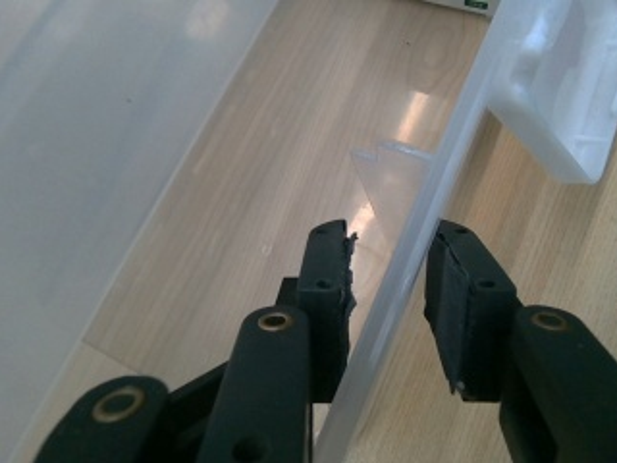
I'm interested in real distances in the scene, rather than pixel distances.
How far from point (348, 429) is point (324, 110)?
6.12 inches

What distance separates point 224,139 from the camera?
211 millimetres

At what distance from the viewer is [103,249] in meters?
0.21

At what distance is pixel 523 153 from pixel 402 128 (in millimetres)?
54

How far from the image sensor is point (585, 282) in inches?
5.92

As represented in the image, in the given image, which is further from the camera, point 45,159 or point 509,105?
point 45,159

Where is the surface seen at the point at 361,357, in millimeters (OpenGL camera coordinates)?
(10, -24, -80)

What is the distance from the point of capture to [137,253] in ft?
0.68

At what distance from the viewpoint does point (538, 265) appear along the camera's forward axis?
157 millimetres

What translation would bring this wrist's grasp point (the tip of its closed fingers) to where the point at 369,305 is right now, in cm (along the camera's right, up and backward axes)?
(0.5, -2.4, -5.9)

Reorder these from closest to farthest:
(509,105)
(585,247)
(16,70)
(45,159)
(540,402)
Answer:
1. (540,402)
2. (509,105)
3. (585,247)
4. (45,159)
5. (16,70)

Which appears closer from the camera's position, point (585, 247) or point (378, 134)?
point (585, 247)

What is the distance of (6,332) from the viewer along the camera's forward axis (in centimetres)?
21.4

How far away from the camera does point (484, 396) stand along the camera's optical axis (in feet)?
0.25

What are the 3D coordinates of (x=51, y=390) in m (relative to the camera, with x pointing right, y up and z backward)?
(-0.116, -0.072, -0.199)

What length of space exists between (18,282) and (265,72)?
0.16m

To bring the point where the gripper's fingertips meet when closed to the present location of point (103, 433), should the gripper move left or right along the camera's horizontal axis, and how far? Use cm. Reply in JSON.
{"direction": "left", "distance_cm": 4.6}

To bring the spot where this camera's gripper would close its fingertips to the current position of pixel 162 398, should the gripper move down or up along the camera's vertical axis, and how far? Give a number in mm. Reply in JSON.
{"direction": "down", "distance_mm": 17}

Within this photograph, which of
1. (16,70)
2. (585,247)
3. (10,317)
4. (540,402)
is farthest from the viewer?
(16,70)

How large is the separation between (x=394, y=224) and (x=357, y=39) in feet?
0.32

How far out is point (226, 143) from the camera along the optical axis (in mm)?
210

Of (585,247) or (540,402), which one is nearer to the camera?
(540,402)

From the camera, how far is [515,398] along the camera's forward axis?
6.6cm

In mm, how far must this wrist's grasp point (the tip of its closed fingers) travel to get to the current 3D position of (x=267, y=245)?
87

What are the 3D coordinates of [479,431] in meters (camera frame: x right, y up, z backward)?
(0.062, -0.073, -0.147)

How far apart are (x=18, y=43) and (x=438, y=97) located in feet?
0.84

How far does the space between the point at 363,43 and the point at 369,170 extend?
7.0 cm
